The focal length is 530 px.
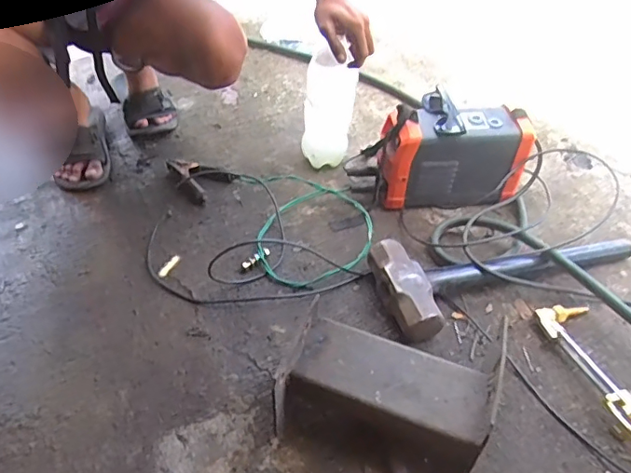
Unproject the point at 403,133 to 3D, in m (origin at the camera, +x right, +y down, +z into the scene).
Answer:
(0.143, -0.169, 0.868)

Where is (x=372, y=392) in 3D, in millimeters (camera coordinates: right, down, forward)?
(65, 180, 611)

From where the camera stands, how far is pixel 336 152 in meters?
1.014

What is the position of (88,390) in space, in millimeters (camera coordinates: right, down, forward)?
(-310, 210, 707)

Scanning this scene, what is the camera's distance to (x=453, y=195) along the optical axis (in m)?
0.939

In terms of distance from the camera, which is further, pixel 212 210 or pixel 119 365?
pixel 212 210

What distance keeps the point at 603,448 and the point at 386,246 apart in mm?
379

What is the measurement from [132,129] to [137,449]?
68.9 cm

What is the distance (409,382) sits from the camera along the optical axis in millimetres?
619

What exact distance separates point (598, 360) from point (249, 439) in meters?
0.488

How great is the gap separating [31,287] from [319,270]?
46.5 cm

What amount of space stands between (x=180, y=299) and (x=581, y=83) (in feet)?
2.937

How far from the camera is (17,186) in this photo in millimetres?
961

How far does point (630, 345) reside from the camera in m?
0.757

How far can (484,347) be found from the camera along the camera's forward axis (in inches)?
29.80

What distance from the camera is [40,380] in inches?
28.19

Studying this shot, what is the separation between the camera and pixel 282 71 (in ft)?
4.186

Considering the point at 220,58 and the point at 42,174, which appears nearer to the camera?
the point at 220,58

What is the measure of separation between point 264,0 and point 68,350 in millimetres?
1268

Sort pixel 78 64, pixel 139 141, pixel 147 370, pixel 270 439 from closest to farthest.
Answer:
pixel 270 439 → pixel 147 370 → pixel 139 141 → pixel 78 64

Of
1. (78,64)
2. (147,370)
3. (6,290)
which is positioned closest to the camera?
(147,370)

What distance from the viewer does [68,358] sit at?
2.433 feet

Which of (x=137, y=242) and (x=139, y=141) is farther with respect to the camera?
(x=139, y=141)
